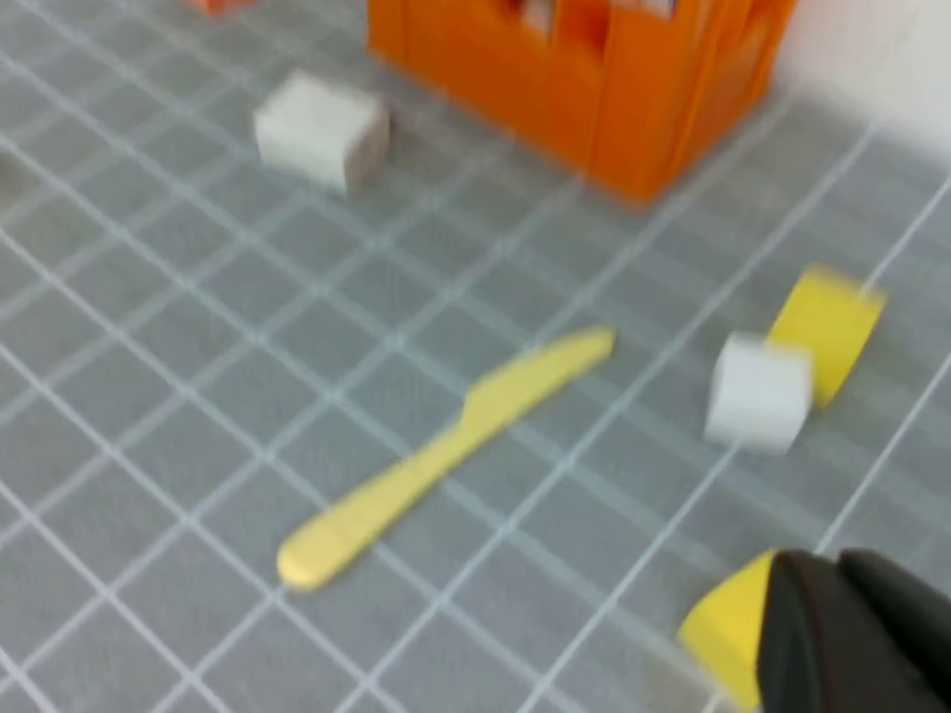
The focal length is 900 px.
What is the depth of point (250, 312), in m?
0.416
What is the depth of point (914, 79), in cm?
47.7
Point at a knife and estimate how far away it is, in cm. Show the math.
Location: (445, 453)
Edge pixels: (281, 579), (594, 327)
Span in the image = √((594 − 281)² + (579 − 327)²) = 402 px
Actual span ≈ 17.8 cm
Depth = focal length × actual span ÷ span in the image = 900 × 17.8 ÷ 402 = 39.9 cm
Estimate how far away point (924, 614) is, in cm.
9.7
